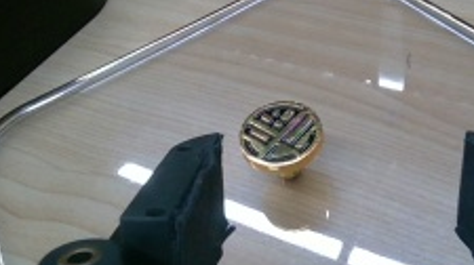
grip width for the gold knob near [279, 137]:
1.3 inches
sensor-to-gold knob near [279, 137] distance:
7.0 inches
